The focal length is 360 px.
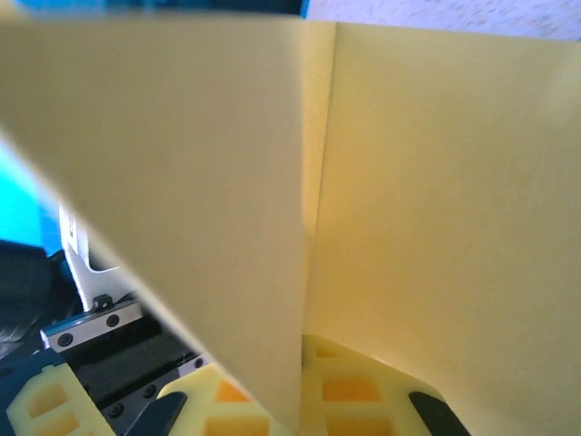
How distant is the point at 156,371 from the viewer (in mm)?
175

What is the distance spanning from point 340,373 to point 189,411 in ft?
0.096

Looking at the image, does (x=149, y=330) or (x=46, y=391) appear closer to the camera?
(x=46, y=391)

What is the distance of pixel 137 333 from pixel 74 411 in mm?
63

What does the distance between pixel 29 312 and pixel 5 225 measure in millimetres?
530

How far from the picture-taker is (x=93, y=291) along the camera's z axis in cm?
16.4

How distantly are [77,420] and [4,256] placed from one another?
0.130m

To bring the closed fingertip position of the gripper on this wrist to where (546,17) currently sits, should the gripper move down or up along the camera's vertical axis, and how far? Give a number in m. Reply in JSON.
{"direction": "up", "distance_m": 0.147}

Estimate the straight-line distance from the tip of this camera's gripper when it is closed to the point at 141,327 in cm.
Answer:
11.3

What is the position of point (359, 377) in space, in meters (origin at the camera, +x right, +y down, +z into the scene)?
(0.013, 0.031, 0.070)

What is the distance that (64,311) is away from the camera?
0.209m

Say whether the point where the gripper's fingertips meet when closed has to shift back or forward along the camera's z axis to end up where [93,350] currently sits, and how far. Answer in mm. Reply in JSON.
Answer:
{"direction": "forward", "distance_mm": 68}

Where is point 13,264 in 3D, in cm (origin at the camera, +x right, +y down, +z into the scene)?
(-15.4, 2.4, 19.4)

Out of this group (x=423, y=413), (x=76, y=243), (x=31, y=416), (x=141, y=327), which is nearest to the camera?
(x=423, y=413)

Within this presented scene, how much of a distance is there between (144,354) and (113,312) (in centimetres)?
2.6

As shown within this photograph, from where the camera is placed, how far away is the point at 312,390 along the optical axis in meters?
0.064

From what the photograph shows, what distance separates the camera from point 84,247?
0.148 meters

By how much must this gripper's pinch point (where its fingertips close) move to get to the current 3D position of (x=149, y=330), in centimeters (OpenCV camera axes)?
(-7.3, 2.0, 8.5)

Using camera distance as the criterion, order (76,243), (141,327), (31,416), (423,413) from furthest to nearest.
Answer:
1. (141,327)
2. (76,243)
3. (31,416)
4. (423,413)

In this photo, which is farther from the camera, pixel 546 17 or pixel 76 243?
pixel 546 17

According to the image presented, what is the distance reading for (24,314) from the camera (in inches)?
7.61

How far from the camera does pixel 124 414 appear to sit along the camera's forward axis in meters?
0.162

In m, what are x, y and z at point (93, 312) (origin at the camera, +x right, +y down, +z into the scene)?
(-0.092, 0.042, 0.163)

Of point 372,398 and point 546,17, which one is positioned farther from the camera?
point 546,17

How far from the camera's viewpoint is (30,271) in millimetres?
199

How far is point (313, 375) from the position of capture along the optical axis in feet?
0.225
